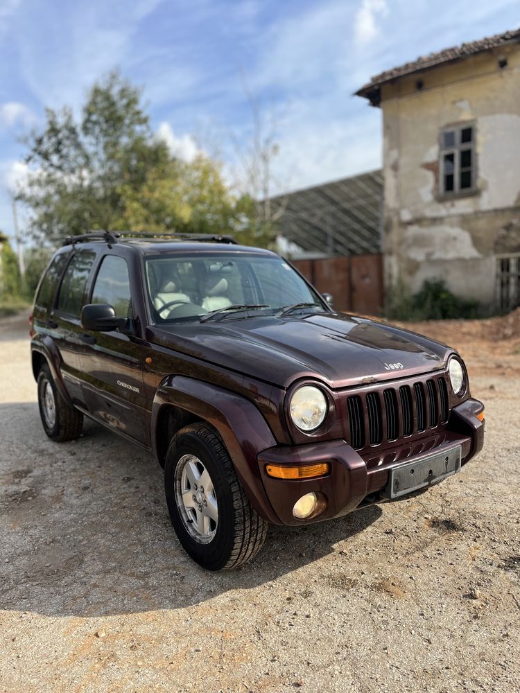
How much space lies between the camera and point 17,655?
95.3 inches

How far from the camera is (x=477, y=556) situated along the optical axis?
3072mm

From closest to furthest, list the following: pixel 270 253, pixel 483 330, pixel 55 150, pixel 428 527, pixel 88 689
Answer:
pixel 88 689 → pixel 428 527 → pixel 270 253 → pixel 483 330 → pixel 55 150

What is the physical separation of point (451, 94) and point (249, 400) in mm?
14919

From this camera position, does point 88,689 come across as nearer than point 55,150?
Yes

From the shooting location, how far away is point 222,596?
2.81 m

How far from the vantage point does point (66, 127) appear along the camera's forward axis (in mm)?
19656

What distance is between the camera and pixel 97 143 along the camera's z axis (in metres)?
19.7

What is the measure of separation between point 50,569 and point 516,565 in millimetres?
2595

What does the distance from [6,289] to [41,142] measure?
45.0 feet

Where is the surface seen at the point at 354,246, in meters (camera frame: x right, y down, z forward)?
(4.76, -5.04, 27.30)

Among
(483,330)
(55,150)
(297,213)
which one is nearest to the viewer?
(483,330)

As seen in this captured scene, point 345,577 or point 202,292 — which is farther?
point 202,292

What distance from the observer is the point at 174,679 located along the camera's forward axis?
2246 mm

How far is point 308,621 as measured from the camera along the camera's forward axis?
2.59m

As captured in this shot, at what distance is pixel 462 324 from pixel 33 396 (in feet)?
30.7

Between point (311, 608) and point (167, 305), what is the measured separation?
2096mm

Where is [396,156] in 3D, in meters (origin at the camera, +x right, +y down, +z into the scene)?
(4.01, -5.59, 15.99)

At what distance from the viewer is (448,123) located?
48.8 feet

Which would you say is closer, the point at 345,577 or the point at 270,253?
the point at 345,577

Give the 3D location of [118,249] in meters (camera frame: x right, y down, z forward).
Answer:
(-1.10, -0.76, 4.21)

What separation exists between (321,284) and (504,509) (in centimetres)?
1453

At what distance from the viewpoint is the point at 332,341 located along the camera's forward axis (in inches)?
125
